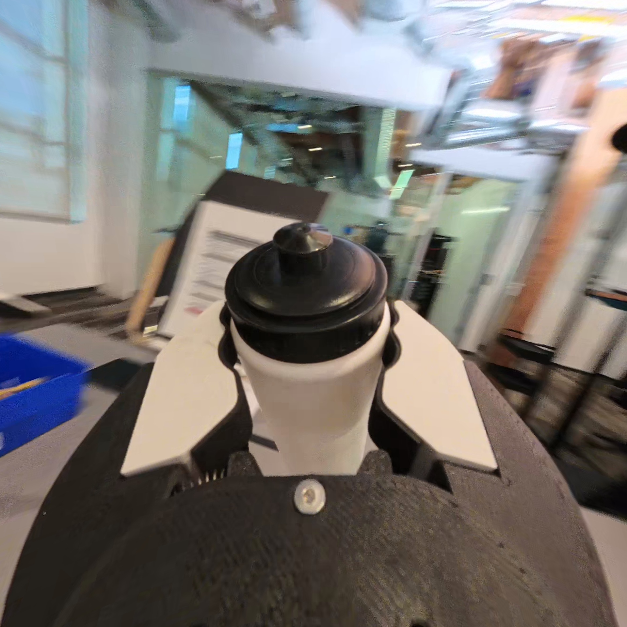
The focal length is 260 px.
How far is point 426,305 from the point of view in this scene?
4906 millimetres

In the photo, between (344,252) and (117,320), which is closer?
(344,252)

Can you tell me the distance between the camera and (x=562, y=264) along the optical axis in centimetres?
387.7

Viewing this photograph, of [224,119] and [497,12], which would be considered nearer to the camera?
[497,12]

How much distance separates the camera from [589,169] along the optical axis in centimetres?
212.5

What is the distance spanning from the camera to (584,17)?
1751mm

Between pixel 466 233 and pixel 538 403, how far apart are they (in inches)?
107.36

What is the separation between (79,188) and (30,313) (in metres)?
3.605

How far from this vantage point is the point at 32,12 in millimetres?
2133

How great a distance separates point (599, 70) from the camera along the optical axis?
2182mm

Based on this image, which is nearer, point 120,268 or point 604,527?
point 604,527

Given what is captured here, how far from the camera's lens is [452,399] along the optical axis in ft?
0.243

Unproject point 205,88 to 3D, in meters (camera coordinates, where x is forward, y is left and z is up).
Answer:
(3.543, 1.449, 3.037)

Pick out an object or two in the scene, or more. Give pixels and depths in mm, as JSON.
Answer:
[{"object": "black screw cap", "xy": [305, 281], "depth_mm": 93}, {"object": "blue bin", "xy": [32, 393], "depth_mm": 388}, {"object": "white squeeze bottle", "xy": [307, 390], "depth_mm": 101}]

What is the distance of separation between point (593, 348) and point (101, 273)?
277.60 inches

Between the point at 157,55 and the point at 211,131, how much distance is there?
1.861 meters

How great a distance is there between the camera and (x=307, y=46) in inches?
92.52

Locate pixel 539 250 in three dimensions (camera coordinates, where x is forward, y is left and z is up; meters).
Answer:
(2.335, -2.010, 0.555)
